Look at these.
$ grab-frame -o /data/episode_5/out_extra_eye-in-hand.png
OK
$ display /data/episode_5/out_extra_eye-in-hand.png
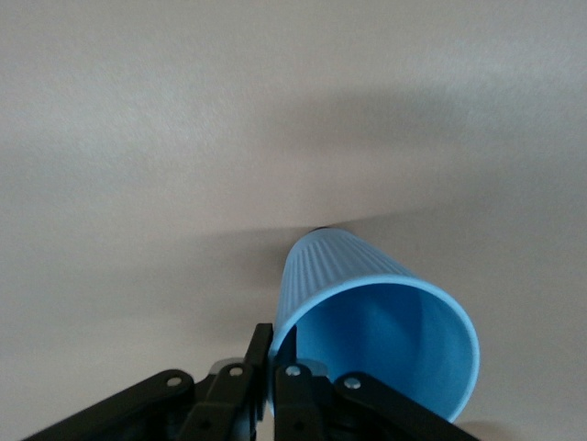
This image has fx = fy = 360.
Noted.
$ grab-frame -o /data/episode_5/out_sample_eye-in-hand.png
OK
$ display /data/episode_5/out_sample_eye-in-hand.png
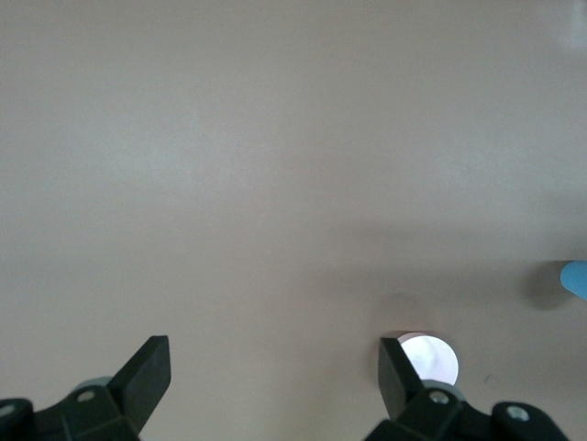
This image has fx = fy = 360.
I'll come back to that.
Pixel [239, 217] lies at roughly 0.604 meters from the camera.
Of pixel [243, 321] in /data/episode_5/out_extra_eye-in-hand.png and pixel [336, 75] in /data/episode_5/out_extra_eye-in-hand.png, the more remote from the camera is pixel [243, 321] in /data/episode_5/out_extra_eye-in-hand.png.
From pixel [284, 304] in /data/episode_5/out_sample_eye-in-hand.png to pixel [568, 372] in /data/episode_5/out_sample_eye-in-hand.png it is 0.529 meters.
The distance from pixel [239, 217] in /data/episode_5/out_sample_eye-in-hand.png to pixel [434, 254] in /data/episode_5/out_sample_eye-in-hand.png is 0.342 meters.
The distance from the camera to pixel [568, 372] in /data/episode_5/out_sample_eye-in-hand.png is 0.640 meters.
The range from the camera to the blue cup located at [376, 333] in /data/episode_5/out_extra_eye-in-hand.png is 0.214 meters.
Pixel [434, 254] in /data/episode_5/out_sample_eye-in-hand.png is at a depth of 0.615 meters.
